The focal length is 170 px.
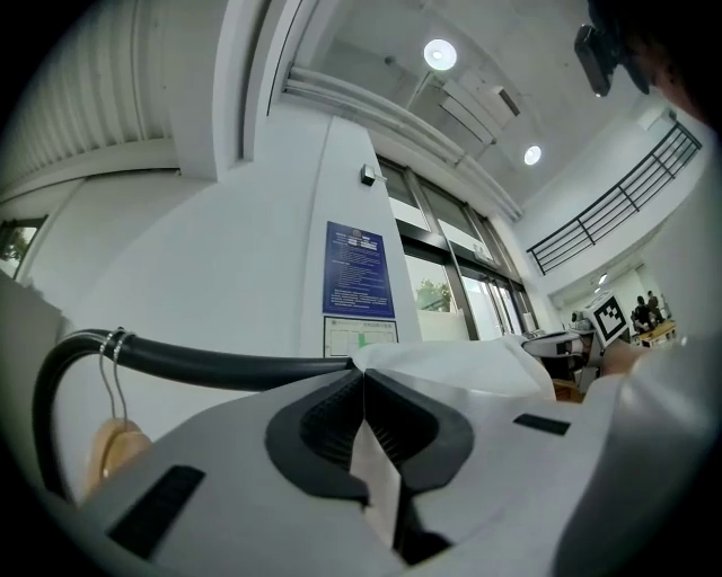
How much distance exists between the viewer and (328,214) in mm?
803

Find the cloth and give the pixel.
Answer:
(450,364)

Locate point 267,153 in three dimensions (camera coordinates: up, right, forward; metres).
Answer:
(0.881, -0.612, 0.865)

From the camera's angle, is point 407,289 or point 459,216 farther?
point 459,216

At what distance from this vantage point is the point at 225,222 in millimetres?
567

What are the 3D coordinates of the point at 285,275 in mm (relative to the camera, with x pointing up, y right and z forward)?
(44, -272, 586)

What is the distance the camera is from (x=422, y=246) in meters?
1.573

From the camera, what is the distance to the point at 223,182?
643mm

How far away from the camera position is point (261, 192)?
27.88 inches

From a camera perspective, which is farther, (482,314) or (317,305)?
(482,314)

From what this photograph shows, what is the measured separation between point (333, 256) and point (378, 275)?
0.708 ft

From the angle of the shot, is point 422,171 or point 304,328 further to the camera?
point 422,171

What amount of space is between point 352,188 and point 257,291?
2.806ft

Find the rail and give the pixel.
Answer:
(203, 366)

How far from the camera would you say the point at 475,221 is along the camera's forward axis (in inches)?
124.28

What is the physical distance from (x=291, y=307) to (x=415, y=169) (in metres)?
3.323

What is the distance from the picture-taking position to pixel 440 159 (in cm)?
268.9

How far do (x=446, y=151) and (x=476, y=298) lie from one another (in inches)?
111.19

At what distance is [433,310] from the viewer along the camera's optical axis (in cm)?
139.1
